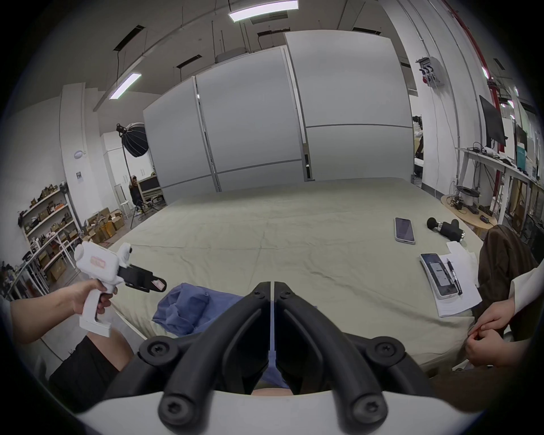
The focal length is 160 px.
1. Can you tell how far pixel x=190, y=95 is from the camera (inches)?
51.8 inches
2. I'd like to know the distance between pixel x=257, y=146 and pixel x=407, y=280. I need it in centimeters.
157.1 centimeters
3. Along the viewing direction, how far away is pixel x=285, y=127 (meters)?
1.379 meters
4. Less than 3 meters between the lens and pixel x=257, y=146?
yes
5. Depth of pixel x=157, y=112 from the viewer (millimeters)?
1441 millimeters
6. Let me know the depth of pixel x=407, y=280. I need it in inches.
11.6 inches
